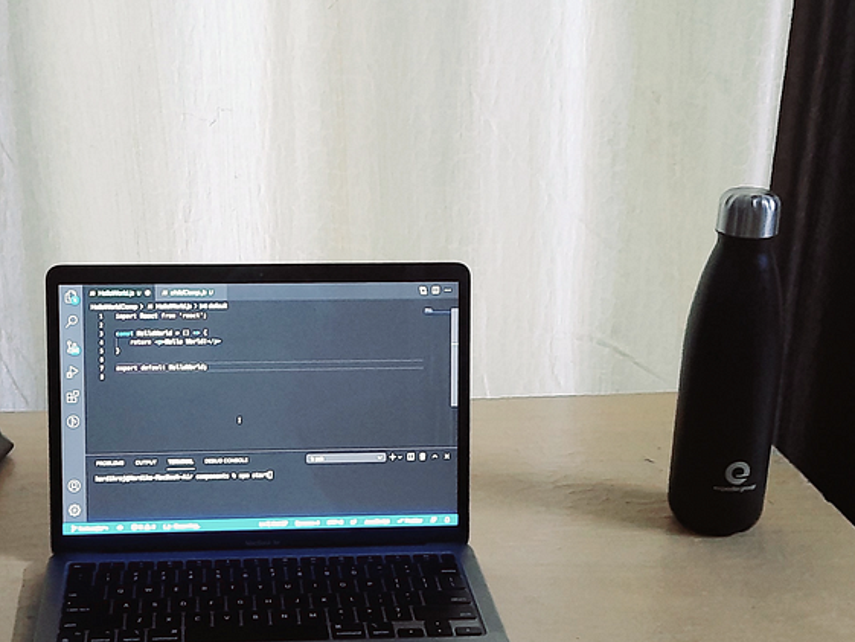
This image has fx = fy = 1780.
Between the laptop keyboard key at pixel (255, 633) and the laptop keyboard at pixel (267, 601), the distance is four centimetres.
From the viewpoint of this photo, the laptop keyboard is one hundred twenty-one centimetres away.
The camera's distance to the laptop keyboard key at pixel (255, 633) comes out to one hundred eighteen centimetres.
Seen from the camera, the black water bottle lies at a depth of one hundred twenty-seven centimetres.
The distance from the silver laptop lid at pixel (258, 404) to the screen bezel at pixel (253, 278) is nine centimetres.
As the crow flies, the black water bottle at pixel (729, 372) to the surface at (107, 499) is forty-six centimetres.
